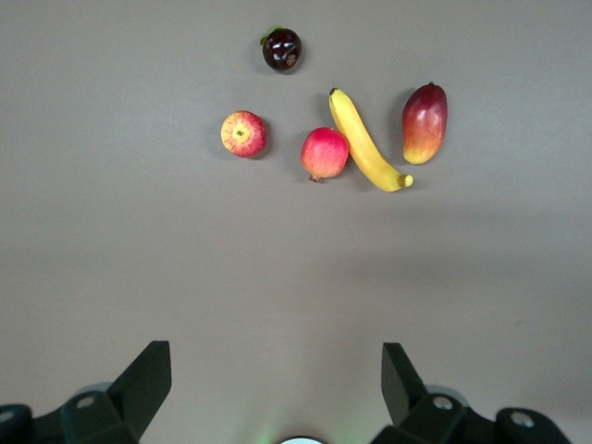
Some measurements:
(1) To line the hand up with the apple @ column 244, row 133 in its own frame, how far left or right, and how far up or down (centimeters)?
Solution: left: 7.4cm, then up: 16.9cm
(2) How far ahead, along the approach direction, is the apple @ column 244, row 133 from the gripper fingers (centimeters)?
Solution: 40.3cm
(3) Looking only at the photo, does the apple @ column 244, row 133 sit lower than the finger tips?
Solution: no
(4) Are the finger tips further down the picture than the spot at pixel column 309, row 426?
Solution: no
